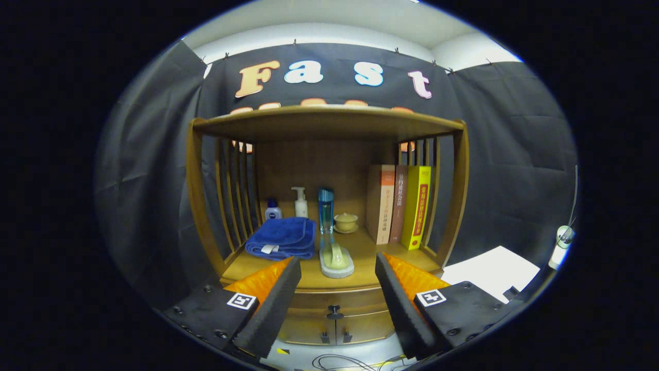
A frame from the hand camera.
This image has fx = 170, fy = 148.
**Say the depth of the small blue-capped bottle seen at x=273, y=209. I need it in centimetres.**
59.0cm.

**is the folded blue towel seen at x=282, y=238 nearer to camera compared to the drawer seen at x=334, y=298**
No.

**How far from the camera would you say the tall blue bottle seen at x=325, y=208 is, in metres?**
0.592m.

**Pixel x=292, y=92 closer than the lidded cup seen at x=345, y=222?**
No.

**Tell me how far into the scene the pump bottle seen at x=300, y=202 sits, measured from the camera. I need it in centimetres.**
59.9cm.

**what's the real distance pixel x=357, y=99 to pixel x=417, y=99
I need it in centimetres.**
43.7cm.

